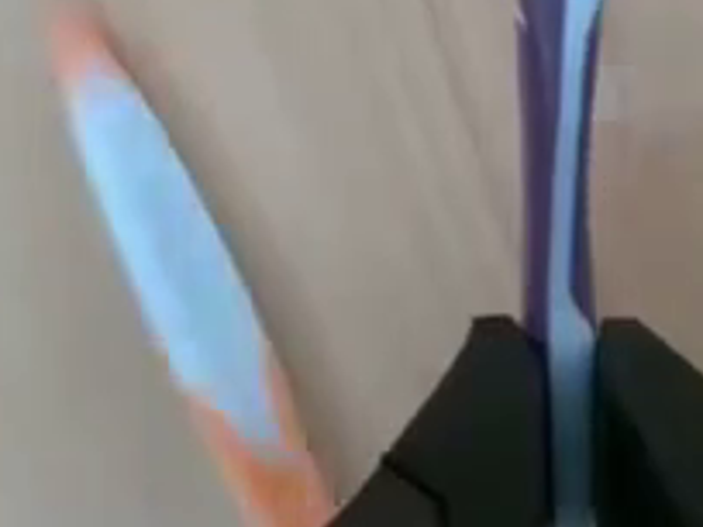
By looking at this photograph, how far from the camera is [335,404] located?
0.500ft

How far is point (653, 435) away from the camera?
0.257 ft

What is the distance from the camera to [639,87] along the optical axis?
0.442 feet

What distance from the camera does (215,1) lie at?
0.507 feet

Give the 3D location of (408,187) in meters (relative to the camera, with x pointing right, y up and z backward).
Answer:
(0.008, 0.010, -0.146)

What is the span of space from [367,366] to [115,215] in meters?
0.04

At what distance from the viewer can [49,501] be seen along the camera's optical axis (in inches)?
6.69

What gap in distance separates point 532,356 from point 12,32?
0.11 meters

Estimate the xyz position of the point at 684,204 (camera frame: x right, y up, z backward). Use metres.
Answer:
(0.041, 0.007, -0.134)

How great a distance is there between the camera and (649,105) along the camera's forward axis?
13.4 cm

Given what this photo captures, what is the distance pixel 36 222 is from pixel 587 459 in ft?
0.33

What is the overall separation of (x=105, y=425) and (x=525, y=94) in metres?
0.08

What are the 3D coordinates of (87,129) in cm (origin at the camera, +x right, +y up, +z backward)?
(-3.6, 1.9, -15.9)

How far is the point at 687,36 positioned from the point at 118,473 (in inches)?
3.90

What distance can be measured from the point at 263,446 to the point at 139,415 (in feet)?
0.06

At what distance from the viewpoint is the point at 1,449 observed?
172 mm

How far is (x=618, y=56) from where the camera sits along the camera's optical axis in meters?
0.14

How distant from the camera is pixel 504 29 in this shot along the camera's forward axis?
5.50 inches
